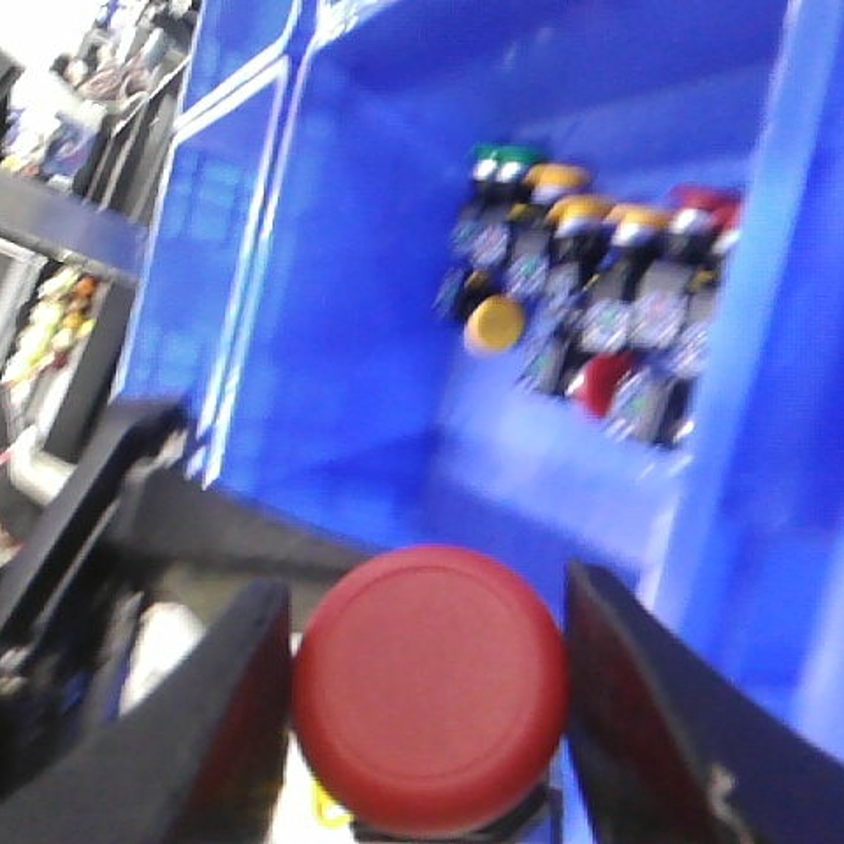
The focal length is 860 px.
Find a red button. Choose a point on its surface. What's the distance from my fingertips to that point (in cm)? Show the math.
Where the fingertips would meet: pixel (428, 637), depth ≈ 11.7 cm
Red button: pixel (429, 693), depth ≈ 10.3 cm
Forward = object depth − fingertip depth = 10.3 − 11.7 = -1.4 cm
Right of the fingertips ≈ 0.0 cm
Down from the fingertips ≈ 0.3 cm
Distance = √(forward² + right² + down²) = √((-1.4)² + 0.0² + 0.3²) = 1.4 cm
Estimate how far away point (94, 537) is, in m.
0.182
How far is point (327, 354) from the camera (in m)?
0.603
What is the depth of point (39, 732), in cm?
17.9
